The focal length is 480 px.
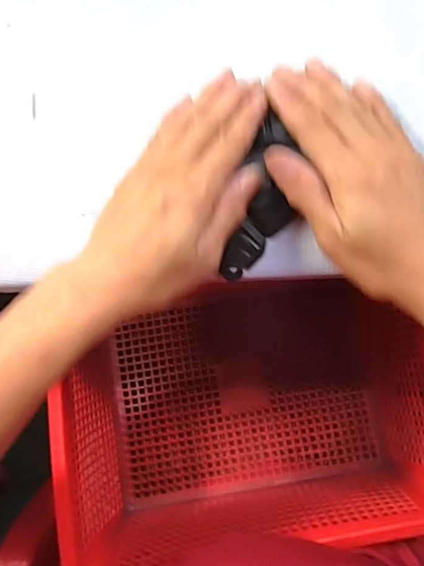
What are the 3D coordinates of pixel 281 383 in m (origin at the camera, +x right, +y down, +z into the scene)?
(0.067, 0.097, 0.471)

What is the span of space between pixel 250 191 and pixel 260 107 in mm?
52

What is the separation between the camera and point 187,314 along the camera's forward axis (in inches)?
18.55

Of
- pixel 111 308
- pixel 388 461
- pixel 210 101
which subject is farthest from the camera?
pixel 388 461

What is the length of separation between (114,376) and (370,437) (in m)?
0.25

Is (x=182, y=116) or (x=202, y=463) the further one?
(x=202, y=463)

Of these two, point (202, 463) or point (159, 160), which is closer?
point (159, 160)

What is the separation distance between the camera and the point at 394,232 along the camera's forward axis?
0.24m

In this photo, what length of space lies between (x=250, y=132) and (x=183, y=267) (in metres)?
0.09

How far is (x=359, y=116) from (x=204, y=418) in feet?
1.04

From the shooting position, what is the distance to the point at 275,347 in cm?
47.2

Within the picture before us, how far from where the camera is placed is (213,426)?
468mm

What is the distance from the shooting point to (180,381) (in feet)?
1.54

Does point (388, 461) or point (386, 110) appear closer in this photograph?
point (386, 110)

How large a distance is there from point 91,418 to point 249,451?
152 mm

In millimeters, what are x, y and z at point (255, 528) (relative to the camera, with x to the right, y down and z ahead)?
(34, 189, 385)

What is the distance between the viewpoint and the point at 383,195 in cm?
23.9

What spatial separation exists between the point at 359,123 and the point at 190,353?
284 millimetres

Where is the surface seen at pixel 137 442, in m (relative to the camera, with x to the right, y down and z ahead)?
(-0.070, 0.148, 0.461)

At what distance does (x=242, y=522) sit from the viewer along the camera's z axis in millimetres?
397

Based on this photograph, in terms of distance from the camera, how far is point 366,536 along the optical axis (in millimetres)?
356

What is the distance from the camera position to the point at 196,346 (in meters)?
0.47

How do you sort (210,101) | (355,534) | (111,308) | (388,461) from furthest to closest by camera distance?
(388,461) > (355,534) > (210,101) > (111,308)
